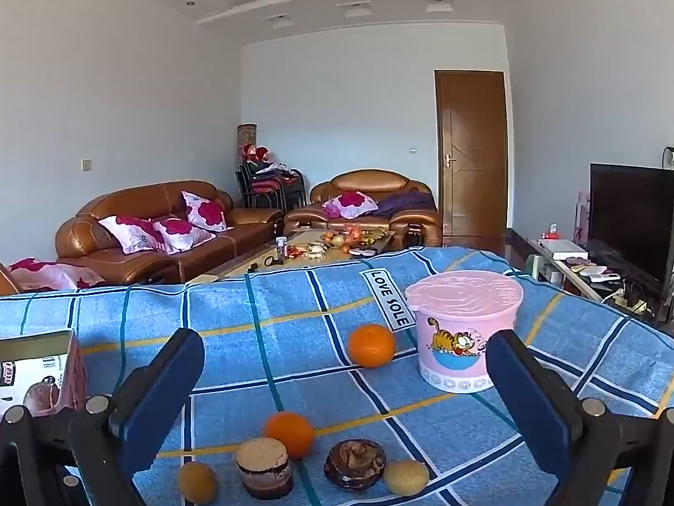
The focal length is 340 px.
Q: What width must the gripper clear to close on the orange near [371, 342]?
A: around 0.045 m
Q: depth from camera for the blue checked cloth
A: around 0.349 m
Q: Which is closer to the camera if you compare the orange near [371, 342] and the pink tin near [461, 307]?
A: the pink tin
